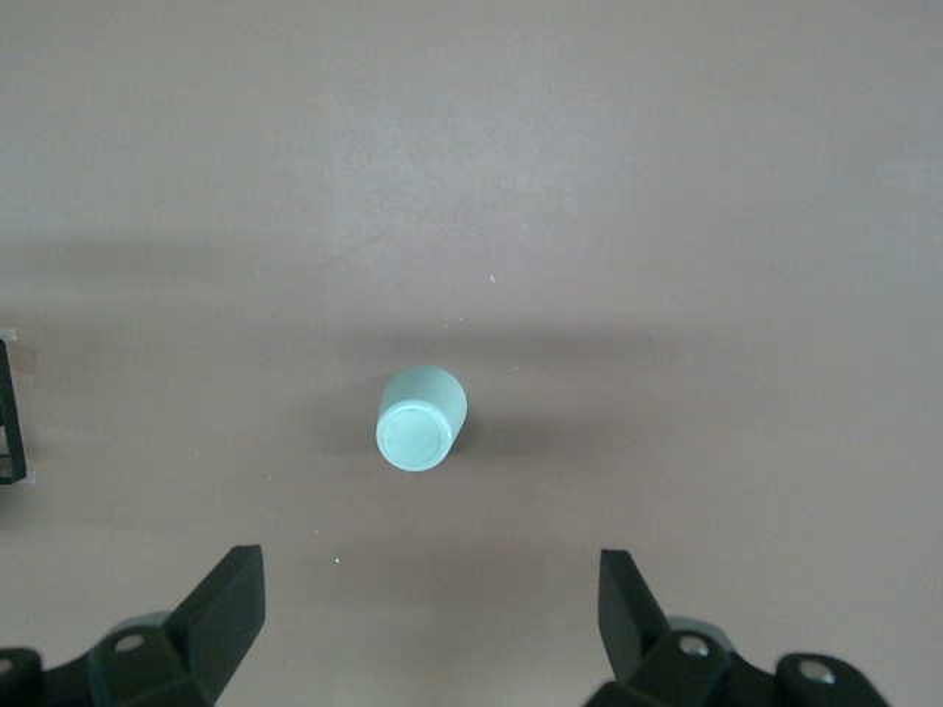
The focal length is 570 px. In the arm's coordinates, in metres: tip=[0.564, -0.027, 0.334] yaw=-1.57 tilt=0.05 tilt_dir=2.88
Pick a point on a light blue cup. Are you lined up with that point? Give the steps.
Light blue cup: at (423, 404)
Going straight down, the gripper lands at: (463, 362)
Gap right in the picture ≈ -0.028 m
Gap up in the picture ≈ -0.017 m
Picture right, in the arm's axes = (cos(yaw), sin(yaw)) = (cos(-1.57), sin(-1.57)) = (0.001, -1.000)
Picture up, in the arm's axes = (-sin(yaw), cos(yaw)) = (1.000, 0.001)
Move = gap right × picture right + gap up × picture up = -0.028 × (0.001, -1.000) + (-0.017) × (1.000, 0.001) = (-0.017, 0.028) m
New position = tip + move = (0.564, -0.027) + (-0.017, 0.028) = (0.547, 0.001) m
Length of the move = √((-0.017)² + 0.028²) = 0.033 m
Lined up (within 0.02 m)? 0.033 ≥ 0.02, so no
